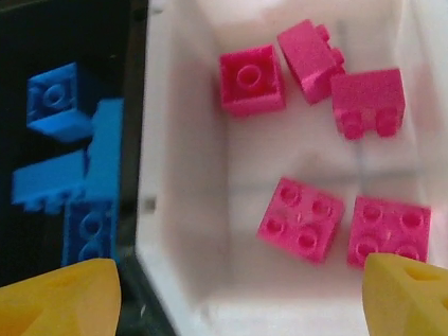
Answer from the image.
If you guide a person sharing the camera's view toward the blue lego at x=64, y=94 by clock directions, with 12 straight ahead, is it closer to 9 o'clock or 3 o'clock?
9 o'clock

If this image were projected onto a thin translucent screen, which side of the pink lego at x=301, y=220 would the pink brick at x=386, y=226 seem to be on, left or right, to someone standing beside the projector?
right

If the robot shifts sideways to the camera's right, does it go away from or toward the pink lego at x=301, y=220?
toward

When pixel columns are numbered from the left, which object has the smaller column index, the pink brick at x=386, y=226 or the blue lego at x=64, y=94?
the blue lego

Trimming the image upward from its lower edge, which of the blue lego at x=64, y=94 or the pink brick at x=386, y=226 is the last to be trimmed off?
the blue lego

